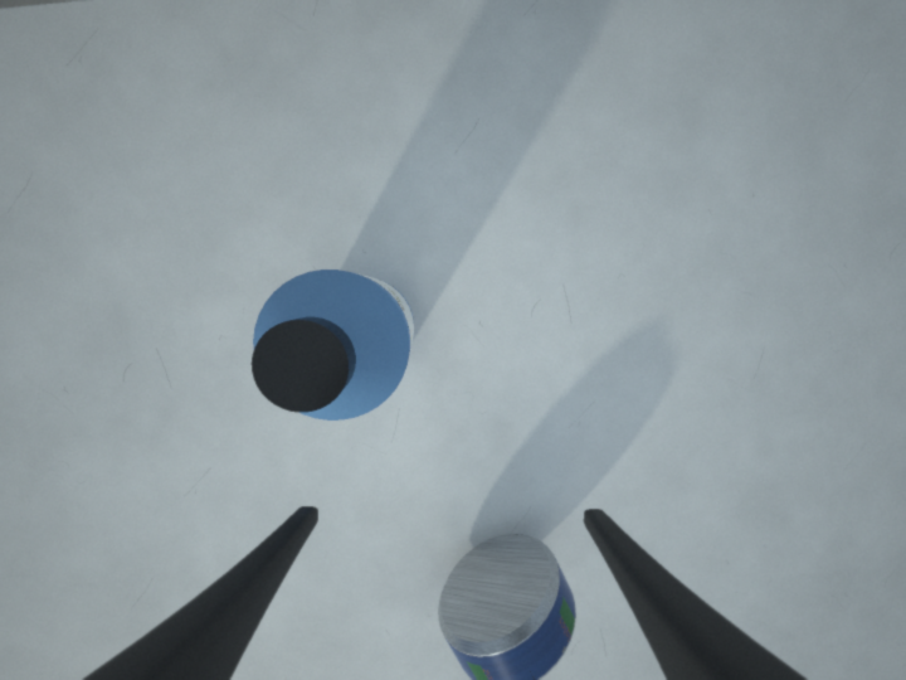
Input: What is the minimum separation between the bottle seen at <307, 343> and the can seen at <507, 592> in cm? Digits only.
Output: 15
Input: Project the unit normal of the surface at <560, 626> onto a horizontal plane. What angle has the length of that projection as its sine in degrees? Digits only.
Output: 41
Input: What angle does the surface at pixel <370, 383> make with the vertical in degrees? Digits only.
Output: 35
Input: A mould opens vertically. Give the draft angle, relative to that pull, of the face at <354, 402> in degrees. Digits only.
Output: 36
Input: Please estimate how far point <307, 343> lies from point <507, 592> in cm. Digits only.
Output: 21
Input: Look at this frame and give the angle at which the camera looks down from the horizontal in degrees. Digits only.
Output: 81
